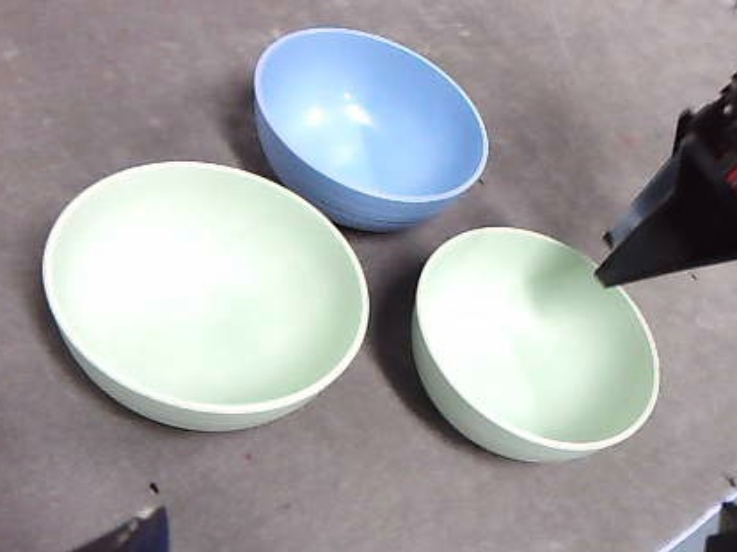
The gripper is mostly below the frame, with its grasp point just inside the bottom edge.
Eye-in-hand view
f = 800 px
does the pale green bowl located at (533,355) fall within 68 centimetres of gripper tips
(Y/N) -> Y
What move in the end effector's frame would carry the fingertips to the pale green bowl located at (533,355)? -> 5.4 centimetres to the right, then 8.7 centimetres down, then 33.5 centimetres forward
